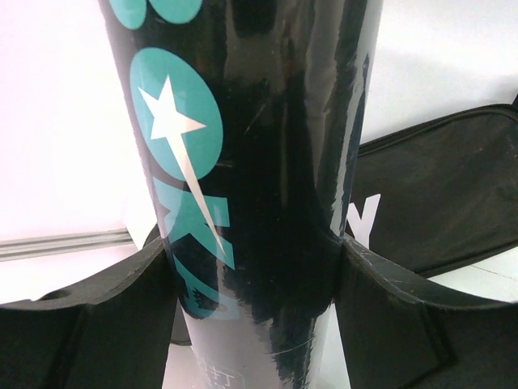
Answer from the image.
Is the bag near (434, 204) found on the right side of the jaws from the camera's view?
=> Yes
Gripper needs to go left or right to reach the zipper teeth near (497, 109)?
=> Right
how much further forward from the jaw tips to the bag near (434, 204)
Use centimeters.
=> 6.5 cm
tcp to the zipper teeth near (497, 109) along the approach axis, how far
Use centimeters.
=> 9.5 cm
